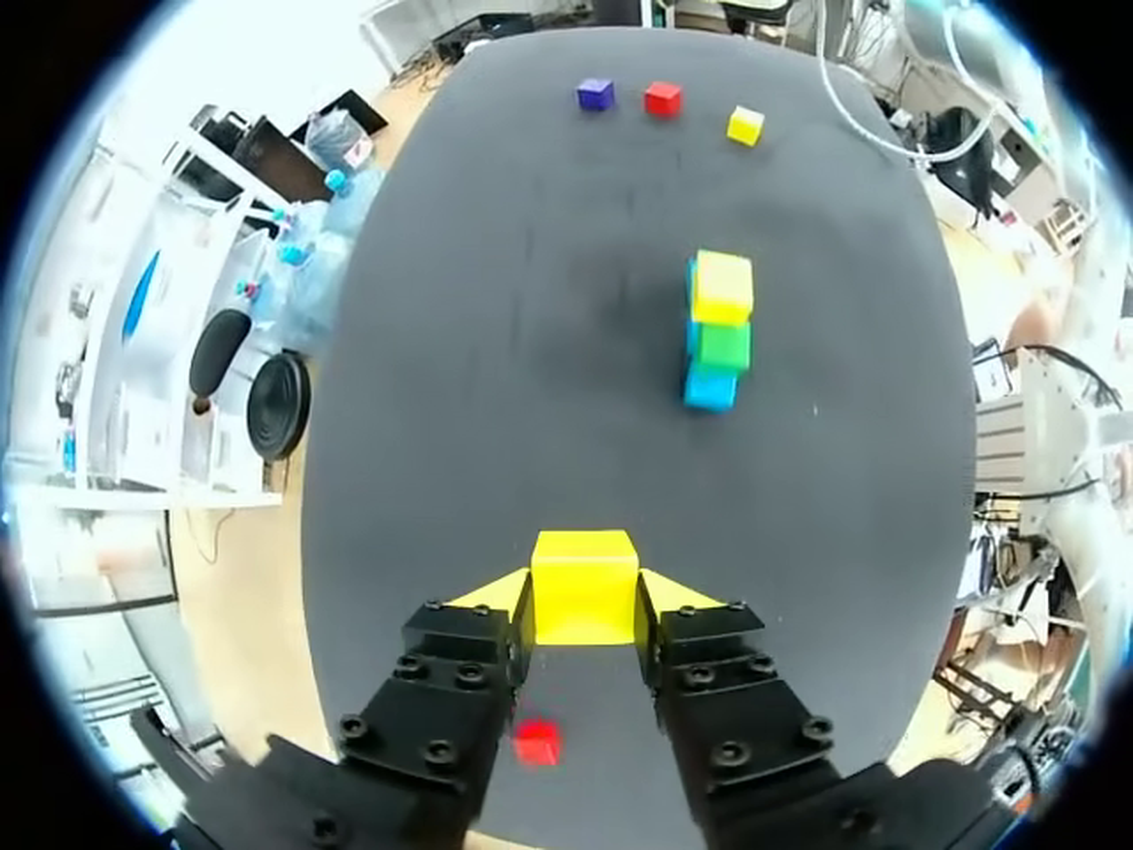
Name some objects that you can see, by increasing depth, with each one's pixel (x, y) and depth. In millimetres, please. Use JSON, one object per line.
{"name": "green cube", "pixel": [719, 347], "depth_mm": 203}
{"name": "red cube", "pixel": [537, 742], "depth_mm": 219}
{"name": "blue cube", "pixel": [705, 388], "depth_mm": 231}
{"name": "black round lid", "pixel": [280, 394], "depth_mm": 802}
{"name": "clear plastic water bottle", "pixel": [347, 211], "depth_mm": 831}
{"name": "clear plastic water bottle", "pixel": [307, 323], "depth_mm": 909}

